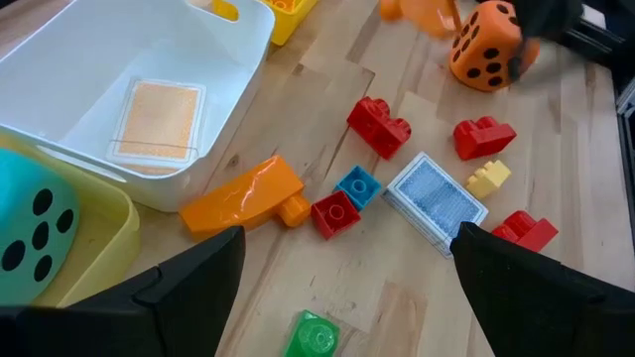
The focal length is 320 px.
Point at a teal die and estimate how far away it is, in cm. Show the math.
Location: (36, 223)
Edge pixels: (39, 163), (39, 295)
Size in pixels = 295 - 163 = 132 px
Real size ≈ 8.7 cm
Depth = focal length · real size / size in pixels = 320 · 8.7 / 132 = 21.1 cm
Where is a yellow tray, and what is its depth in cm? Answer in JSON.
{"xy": [99, 238], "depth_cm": 24.3}
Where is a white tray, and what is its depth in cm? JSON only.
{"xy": [60, 89], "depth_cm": 25.2}
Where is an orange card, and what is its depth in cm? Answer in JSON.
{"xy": [159, 121], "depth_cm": 27.6}
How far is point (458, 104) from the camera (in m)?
0.413
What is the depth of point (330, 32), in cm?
41.5
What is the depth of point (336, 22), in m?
0.428
